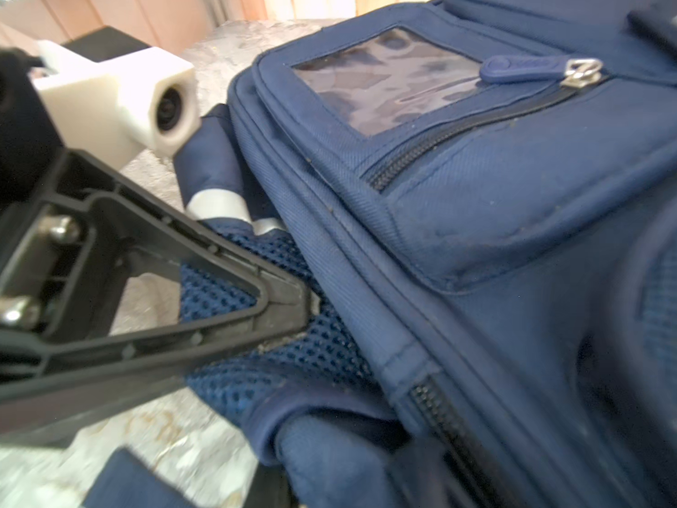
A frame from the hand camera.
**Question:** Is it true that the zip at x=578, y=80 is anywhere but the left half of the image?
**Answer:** yes

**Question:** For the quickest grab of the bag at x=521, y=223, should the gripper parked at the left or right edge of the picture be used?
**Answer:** right

